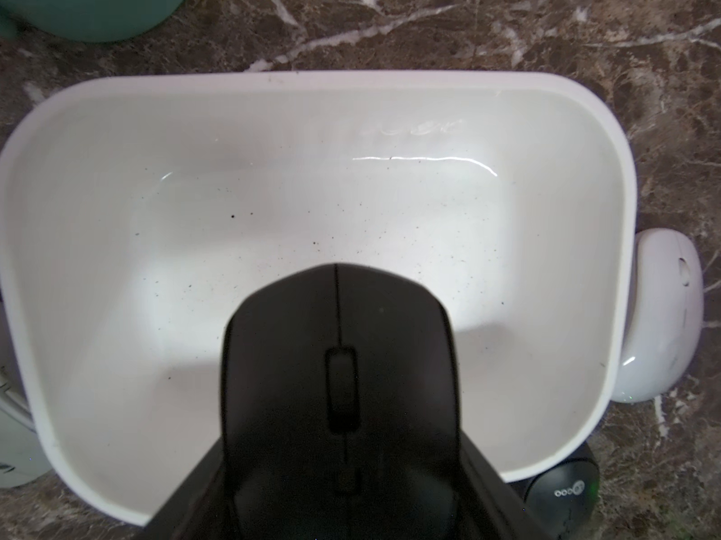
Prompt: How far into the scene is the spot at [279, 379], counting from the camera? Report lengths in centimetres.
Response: Around 6.5 centimetres

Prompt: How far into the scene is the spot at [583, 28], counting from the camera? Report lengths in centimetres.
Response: Around 18.2 centimetres

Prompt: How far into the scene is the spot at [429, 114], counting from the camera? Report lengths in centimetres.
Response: Around 13.5 centimetres

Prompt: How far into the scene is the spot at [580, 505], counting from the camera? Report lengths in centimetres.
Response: Around 20.7 centimetres

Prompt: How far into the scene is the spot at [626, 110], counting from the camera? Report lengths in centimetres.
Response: Around 19.5 centimetres

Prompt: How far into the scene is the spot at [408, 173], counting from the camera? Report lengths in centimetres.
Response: Around 17.7 centimetres

